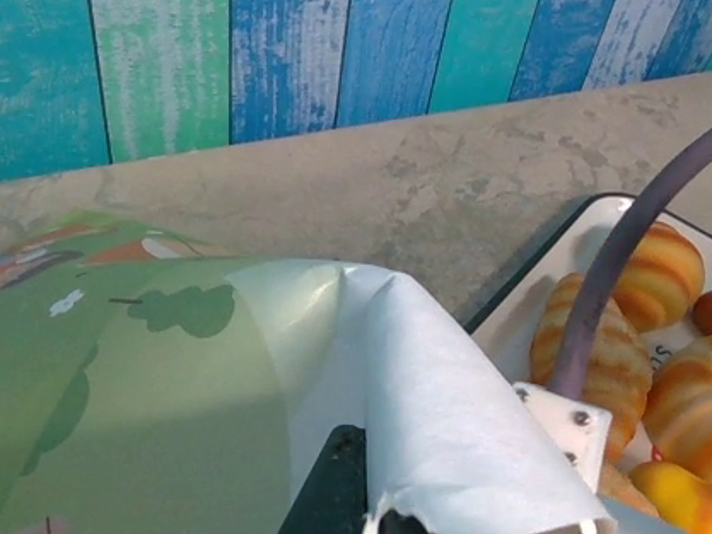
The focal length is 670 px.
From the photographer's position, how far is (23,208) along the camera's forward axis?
44.9cm

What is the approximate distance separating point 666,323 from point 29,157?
458mm

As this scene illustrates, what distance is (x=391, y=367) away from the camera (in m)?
0.098

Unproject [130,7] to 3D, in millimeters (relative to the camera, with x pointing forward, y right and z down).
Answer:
(439, -152, -175)

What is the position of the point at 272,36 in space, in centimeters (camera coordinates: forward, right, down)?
(49.8, -6.4, -17.5)

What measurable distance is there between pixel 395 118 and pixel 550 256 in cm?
21.6

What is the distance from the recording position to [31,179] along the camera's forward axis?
47.0 centimetres

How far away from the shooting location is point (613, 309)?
1.308ft

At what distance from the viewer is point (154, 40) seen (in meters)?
0.462

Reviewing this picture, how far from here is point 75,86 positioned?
1.509 feet

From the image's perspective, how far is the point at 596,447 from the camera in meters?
0.144

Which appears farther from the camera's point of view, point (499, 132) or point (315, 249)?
point (499, 132)

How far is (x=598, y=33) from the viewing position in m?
0.645

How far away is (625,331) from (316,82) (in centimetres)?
31.1

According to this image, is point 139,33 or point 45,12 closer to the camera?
point 45,12

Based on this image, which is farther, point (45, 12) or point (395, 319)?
point (45, 12)

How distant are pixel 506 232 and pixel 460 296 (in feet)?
0.265
